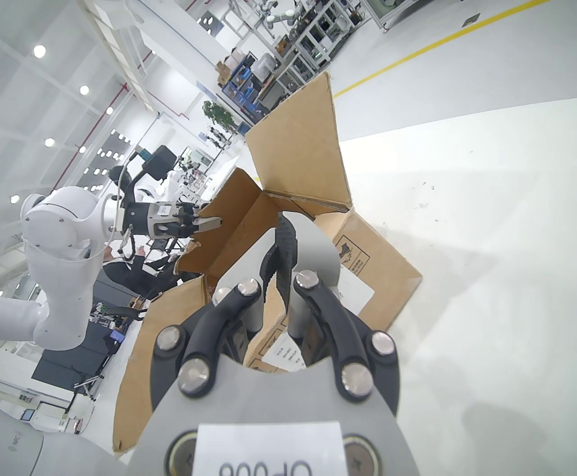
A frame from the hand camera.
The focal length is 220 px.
please estimate depth for the spot at pixel (x=181, y=98)
Round it. Spell it out.

Six hundred fifty-five centimetres

Guess how far the spot at pixel (x=404, y=19) is from the lens. Round it. Spell it out.

Two hundred forty-seven centimetres

Depth estimate for the spot at pixel (x=481, y=249), please. Round it. Spell it out.

Twenty-four centimetres

Determine whether the spot at pixel (x=193, y=126) or the spot at pixel (x=417, y=65) is closer to the camera.

The spot at pixel (x=417, y=65)

Compute the depth of the spot at pixel (x=366, y=258) in camera coordinates. Round it. Spell it out.

Twenty-four centimetres

How far off is the spot at pixel (x=160, y=116) from the spot at pixel (x=366, y=258)? Round it. Spell it out.

Eight hundred forty centimetres

The spot at pixel (x=160, y=116) closer than 400 centimetres to the lens?

Nope

